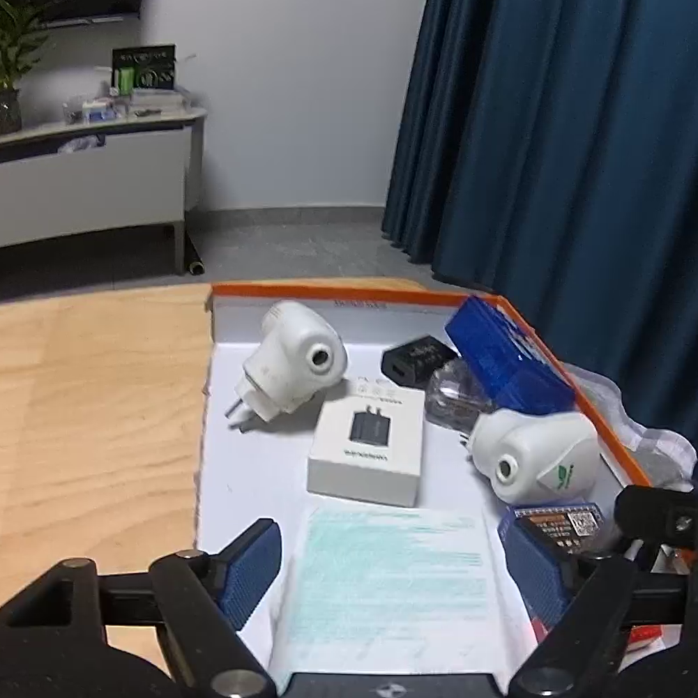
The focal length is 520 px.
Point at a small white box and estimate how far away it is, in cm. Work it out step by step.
Pixel: (367, 444)
Edge pixels: (315, 431), (422, 447)
Apparent size = sqrt((422 - 315)^2 + (447 - 431)^2) = 108 px
Actual size ≈ 5.7 cm
Depth = focal length * actual size / apparent size = 520 * 5.7 / 108 = 27.4 cm
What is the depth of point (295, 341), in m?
0.286
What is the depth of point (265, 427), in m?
0.300
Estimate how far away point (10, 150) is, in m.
0.854
